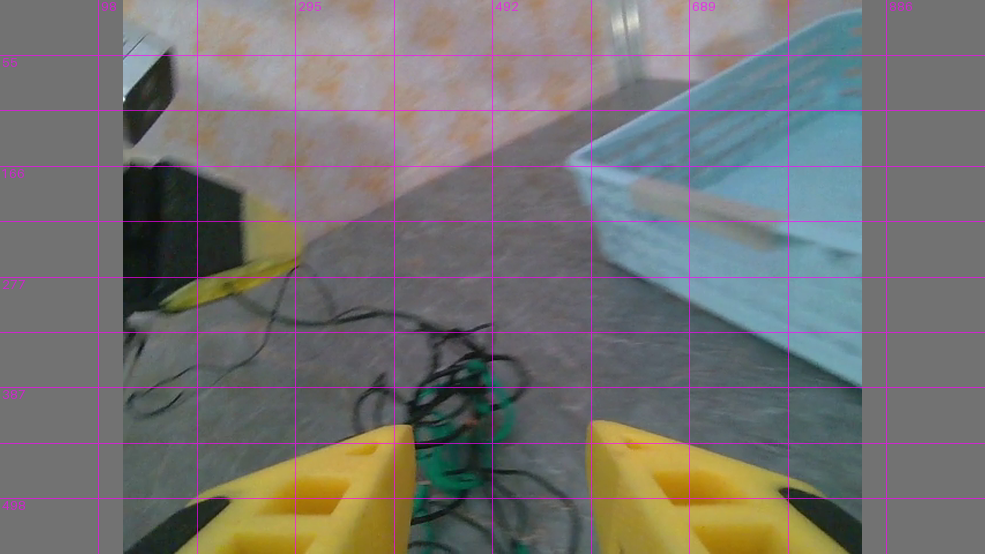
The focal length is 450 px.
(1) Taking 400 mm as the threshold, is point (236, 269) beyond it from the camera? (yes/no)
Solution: No.
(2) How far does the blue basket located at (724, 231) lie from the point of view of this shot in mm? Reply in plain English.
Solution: In this image, the depth of the blue basket located at (724, 231) is roughly 196 mm.
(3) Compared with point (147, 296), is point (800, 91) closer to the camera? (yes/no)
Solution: No.
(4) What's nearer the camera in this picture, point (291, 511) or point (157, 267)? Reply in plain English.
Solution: Between point (157, 267) and point (291, 511), the nearer to the camera turns out to be point (291, 511).
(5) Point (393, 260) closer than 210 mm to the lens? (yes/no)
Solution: No.
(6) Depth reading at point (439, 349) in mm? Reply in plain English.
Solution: The distance between the lens and point (439, 349) is 306 mm.
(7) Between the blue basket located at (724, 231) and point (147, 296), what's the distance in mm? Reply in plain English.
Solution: Measured in 3D, the distance from the blue basket located at (724, 231) to point (147, 296) is 241 mm.
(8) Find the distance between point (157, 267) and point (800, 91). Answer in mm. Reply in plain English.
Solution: The distance of point (157, 267) from point (800, 91) is about 453 mm.
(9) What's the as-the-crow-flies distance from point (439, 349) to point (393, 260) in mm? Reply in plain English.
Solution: Taking depth into account, point (439, 349) and point (393, 260) are 154 mm apart.
